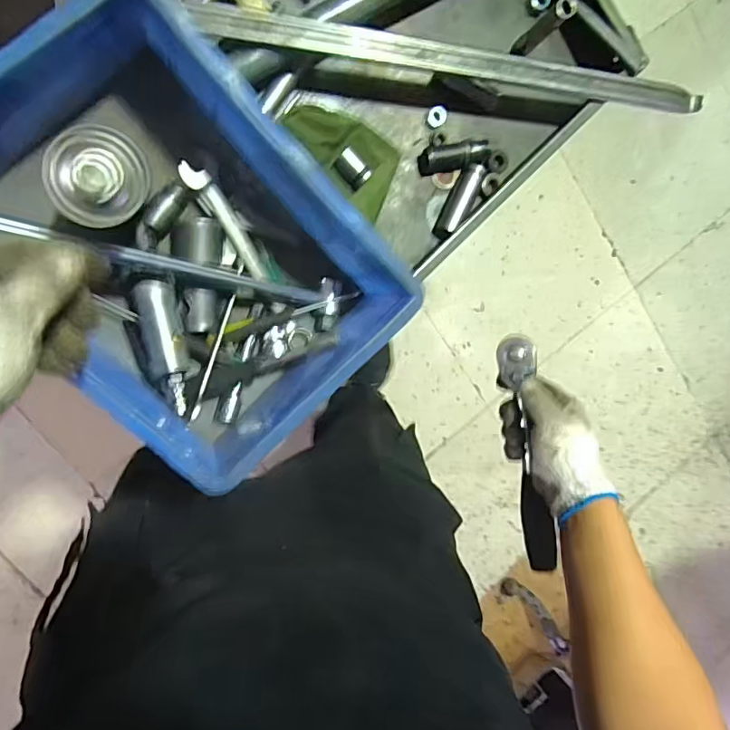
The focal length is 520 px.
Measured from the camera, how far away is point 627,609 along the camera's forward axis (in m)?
0.410

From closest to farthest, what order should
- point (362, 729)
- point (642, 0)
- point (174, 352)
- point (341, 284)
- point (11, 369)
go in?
point (362, 729), point (11, 369), point (174, 352), point (341, 284), point (642, 0)

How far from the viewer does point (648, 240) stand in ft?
4.724

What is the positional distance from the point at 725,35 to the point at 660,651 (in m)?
1.745

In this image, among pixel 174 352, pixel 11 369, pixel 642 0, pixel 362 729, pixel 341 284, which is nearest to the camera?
pixel 362 729

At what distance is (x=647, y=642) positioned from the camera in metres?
0.391

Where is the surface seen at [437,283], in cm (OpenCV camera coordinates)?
(19.2, -21.4, 136.1)

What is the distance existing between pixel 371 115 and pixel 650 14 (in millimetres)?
1292

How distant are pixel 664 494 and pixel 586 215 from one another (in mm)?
843

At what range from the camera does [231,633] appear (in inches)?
11.12

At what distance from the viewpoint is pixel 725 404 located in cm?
151.4

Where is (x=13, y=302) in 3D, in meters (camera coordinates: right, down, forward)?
(-0.186, -0.033, 0.273)

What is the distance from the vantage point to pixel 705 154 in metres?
1.414

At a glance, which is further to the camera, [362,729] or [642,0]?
[642,0]

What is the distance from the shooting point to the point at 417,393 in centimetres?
136.1

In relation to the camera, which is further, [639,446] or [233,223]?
[639,446]

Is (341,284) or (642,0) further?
(642,0)

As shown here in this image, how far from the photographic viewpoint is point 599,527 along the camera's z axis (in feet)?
1.465

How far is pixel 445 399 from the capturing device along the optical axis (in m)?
1.387

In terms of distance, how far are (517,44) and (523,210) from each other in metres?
0.816

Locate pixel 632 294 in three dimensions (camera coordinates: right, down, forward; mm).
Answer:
(748, -196, 1442)

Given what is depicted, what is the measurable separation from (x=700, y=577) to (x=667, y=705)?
1.452 metres

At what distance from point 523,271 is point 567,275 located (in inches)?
5.00
